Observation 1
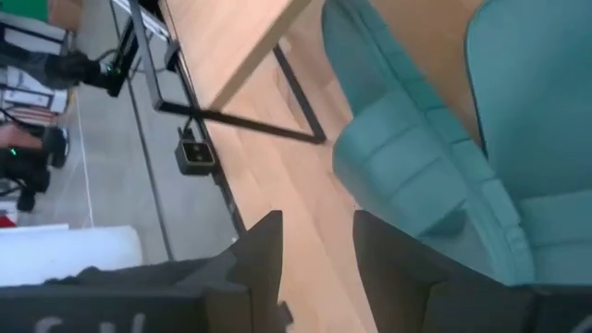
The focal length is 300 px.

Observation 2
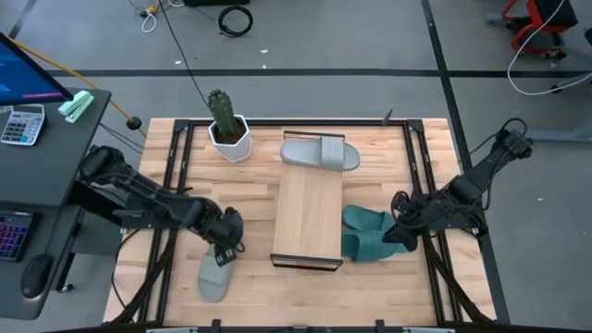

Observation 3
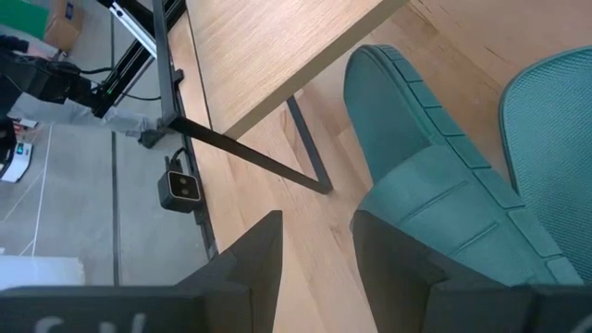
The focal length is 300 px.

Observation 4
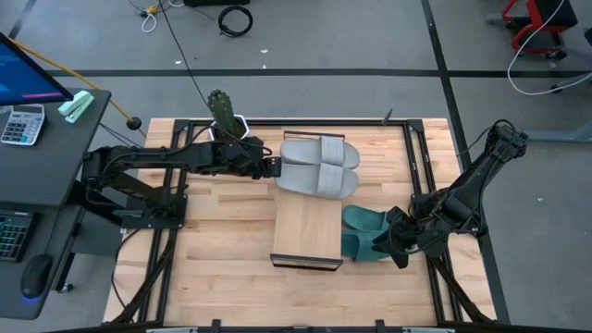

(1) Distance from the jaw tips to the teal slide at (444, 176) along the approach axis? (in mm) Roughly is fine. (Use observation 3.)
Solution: Roughly 44 mm.
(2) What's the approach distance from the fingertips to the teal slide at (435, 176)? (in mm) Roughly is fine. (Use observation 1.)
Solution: Roughly 47 mm.
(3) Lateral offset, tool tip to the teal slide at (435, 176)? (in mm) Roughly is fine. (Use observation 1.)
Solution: 60 mm to the right.
